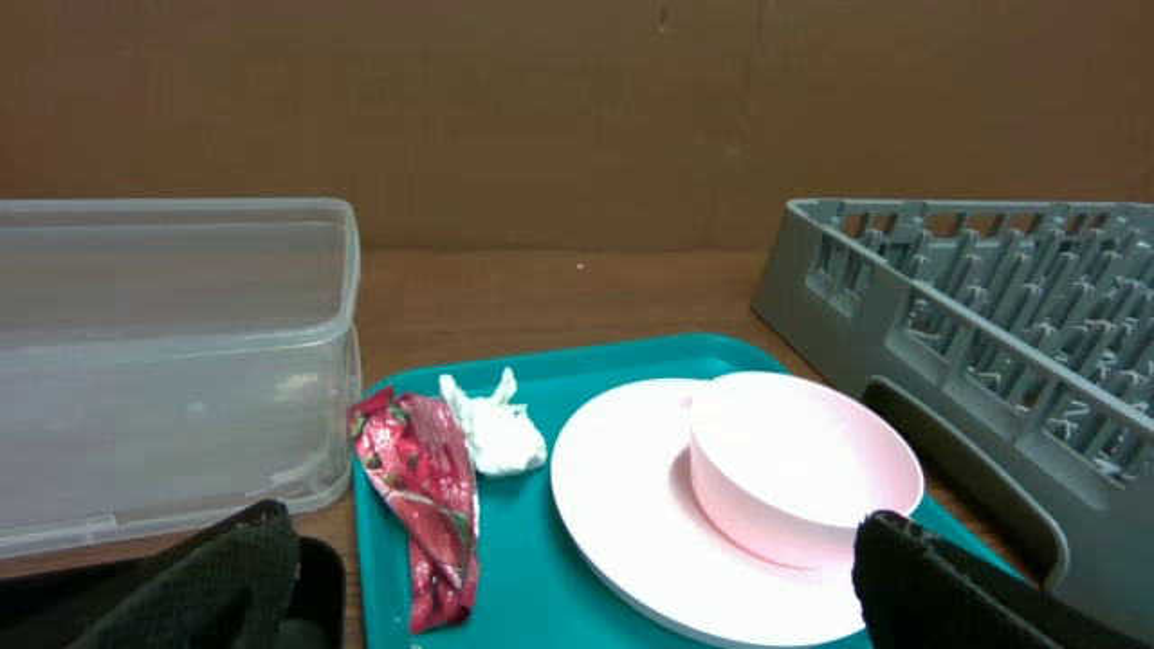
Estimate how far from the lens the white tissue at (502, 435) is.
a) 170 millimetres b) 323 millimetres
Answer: b
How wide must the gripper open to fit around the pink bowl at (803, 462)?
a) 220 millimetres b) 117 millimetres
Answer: b
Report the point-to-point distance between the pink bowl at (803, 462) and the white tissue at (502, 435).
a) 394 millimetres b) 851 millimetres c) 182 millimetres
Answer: c
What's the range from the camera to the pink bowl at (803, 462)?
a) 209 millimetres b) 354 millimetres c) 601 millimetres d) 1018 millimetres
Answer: b
